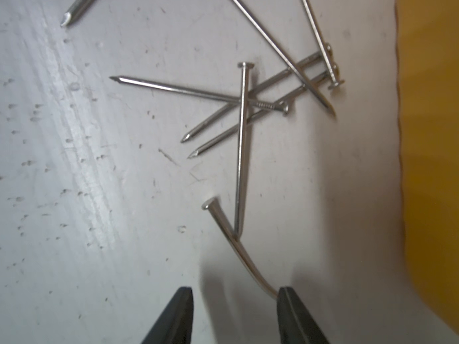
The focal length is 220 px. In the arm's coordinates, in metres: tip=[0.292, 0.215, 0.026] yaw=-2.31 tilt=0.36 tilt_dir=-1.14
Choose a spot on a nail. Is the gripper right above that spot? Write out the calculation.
Nail: pixel (272, 41)
Going straight down, the gripper lands at: (231, 277)
Gap right in the image ≈ 0.017 m
Gap up in the image ≈ 0.101 m
Image right, in the arm's axes = (cos(yaw), sin(yaw)) = (cos(-2.31), sin(-2.31)) = (-0.674, -0.739)
Image up, in the arm's axes = (-sin(yaw), cos(yaw)) = (0.739, -0.674)
Move = gap right × image right + gap up × image up = 0.017 × (-0.674, -0.739) + 0.101 × (0.739, -0.674) = (0.063, -0.081) m
Target = tip + move = (0.292, 0.215) + (0.063, -0.081) = (0.355, 0.134) m
Distance to move = √(0.063² + (-0.081)²) = 0.103 m
Lined up (within 0.02 m)? 0.103 ≥ 0.02, so no
